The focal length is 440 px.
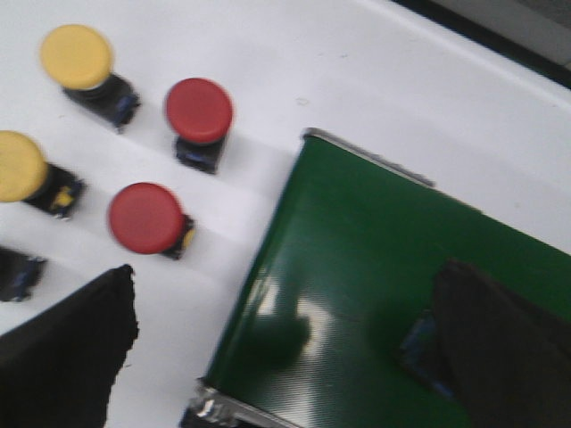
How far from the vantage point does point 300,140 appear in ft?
1.070

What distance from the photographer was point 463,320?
0.314 feet

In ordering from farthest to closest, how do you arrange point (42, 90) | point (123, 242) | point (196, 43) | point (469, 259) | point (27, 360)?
point (196, 43), point (42, 90), point (469, 259), point (123, 242), point (27, 360)

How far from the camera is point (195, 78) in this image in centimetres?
24.5

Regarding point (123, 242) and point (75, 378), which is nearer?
point (75, 378)

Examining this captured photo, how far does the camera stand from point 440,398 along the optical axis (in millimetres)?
233

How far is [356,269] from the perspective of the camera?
0.241 m

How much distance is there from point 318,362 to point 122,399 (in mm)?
132

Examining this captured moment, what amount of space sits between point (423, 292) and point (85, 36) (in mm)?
232

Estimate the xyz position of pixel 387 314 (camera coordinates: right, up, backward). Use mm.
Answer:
(55, -65, -238)

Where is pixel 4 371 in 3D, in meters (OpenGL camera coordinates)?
(-0.038, -0.024, -0.060)

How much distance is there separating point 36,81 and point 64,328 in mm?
284

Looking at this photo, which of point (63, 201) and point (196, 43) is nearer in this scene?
point (63, 201)

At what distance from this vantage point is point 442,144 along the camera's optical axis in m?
0.342

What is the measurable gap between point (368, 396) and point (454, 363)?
0.477 feet

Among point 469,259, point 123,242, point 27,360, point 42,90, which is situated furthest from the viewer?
point 42,90

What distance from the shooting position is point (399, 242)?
0.811 feet

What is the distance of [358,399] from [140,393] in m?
0.138

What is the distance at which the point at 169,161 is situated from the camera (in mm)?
307

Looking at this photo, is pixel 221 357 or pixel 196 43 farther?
pixel 196 43

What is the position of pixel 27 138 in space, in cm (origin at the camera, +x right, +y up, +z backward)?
(-13.2, 2.8, -22.6)

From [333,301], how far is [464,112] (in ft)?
0.670

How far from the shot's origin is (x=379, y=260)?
244 mm
